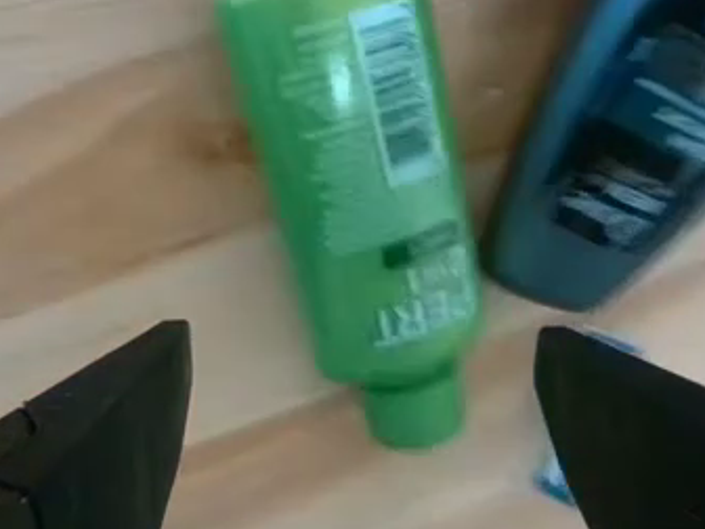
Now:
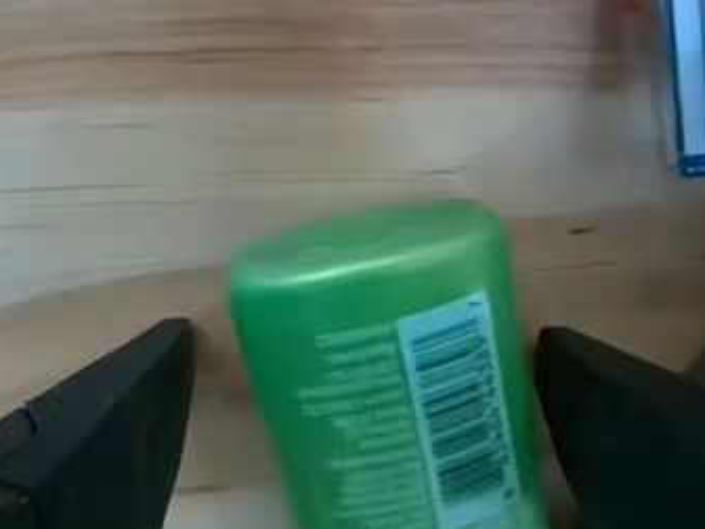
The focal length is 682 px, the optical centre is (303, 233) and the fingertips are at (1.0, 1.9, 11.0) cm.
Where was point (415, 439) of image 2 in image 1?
[367, 111]
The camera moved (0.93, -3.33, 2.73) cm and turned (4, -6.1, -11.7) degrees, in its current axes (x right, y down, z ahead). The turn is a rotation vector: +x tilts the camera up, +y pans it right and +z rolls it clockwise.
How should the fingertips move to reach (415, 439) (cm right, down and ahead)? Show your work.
Match in image 1: (367, 111)
Lens distortion: small
With the camera's turn undone = (367, 111) rotated by (-4, 6.1, 11.7) degrees = (459, 181)
Shift in y = 181 - 439 = -258 px
Pixels from centre = 181 - 233 = -52 px
Depth = (focal length * move down - pixels from centre * move ahead) / shift = (682 * (-3.33) - (-52) * 2.73) / (-258) = (-2271.06 - (-141.96)) / (-258) = -2129.1 / (-258) = 8.3 cm
Right of the camera = (x - centre x) * depth / focal length = (415 - 303) * 8.3 / 682 = 1.4 cm
Down from the camera = (y - centre y) * depth / focal length = (439 - 233) * 8.3 / 682 = 2.5 cm
From the fingertips = (right, down, depth) - fingertips = (1.4, 2.5, 8.3) - (1.0, 1.9, 11.0) = (0.4, 0.6, -2.7) cm
Between the fingers? maybe
